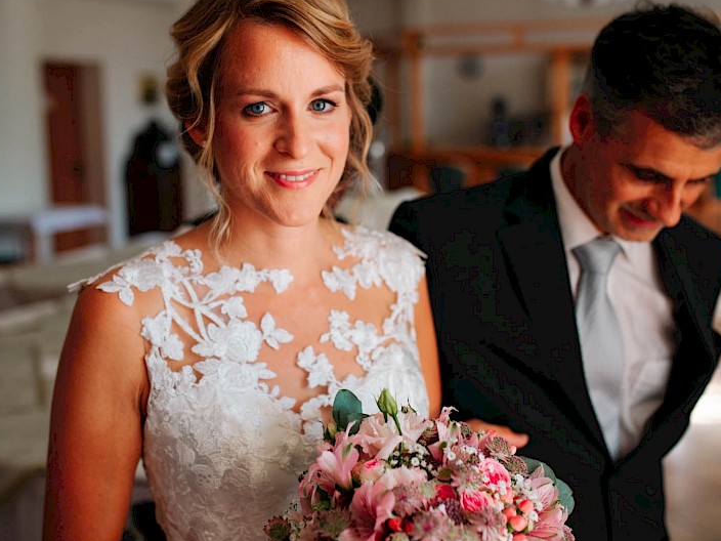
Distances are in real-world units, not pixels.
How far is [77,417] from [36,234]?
7929mm

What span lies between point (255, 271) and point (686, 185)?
80 centimetres

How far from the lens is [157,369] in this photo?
1376 mm

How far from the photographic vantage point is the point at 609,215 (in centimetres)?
162

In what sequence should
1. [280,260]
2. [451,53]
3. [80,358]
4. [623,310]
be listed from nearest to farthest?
[80,358]
[280,260]
[623,310]
[451,53]

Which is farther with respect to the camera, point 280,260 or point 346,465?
point 280,260

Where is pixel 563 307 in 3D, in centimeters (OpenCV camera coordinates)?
(39, 7, 164)

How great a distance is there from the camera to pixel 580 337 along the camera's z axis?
1.73 metres

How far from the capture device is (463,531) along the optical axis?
94 centimetres

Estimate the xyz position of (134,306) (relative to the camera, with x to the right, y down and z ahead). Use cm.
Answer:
(-37, 6, 138)

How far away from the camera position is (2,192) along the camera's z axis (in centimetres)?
931

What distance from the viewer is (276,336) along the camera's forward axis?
1490 mm

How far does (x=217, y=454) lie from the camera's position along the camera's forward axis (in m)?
1.41

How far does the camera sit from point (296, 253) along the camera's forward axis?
5.09 ft

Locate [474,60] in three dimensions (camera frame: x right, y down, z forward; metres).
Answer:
(1.78, -3.26, 13.09)

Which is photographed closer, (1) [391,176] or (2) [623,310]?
(2) [623,310]

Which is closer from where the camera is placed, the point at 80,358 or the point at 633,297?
the point at 80,358

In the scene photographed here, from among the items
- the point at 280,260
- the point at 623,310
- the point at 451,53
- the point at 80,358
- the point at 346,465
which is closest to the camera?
the point at 346,465

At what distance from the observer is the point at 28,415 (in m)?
2.78

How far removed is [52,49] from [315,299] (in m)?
9.36

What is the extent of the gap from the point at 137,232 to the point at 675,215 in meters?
10.7

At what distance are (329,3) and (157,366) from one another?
0.65 metres

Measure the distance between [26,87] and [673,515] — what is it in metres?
8.21
